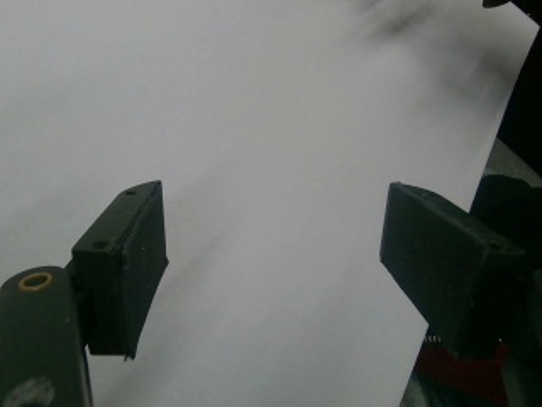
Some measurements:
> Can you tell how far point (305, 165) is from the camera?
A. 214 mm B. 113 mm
A. 214 mm
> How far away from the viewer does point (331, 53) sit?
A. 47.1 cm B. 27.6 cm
B. 27.6 cm
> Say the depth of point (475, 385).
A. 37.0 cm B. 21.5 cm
B. 21.5 cm
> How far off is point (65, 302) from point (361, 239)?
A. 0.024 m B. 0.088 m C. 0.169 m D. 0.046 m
C. 0.169 m
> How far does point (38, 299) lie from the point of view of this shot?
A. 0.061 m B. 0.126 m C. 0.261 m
A. 0.061 m
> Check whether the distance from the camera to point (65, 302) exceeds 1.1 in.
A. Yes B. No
A. Yes
